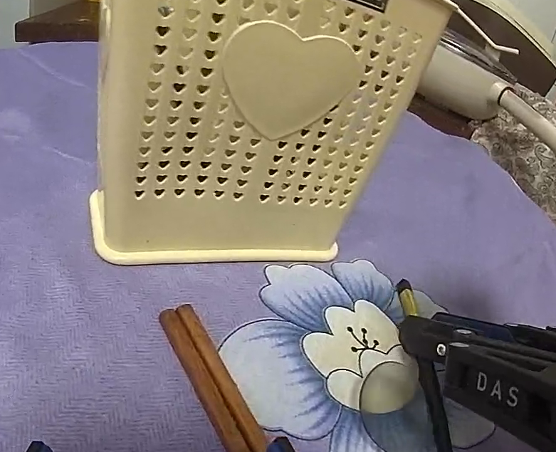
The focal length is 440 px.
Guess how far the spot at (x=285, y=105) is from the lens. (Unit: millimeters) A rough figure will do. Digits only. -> 171
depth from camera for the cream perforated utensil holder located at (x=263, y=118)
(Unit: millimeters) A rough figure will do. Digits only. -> 172
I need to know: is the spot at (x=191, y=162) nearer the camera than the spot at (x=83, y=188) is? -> yes
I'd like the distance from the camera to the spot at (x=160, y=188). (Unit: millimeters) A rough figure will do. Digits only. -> 178
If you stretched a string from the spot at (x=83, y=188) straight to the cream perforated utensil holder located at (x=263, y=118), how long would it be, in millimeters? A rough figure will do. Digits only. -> 118
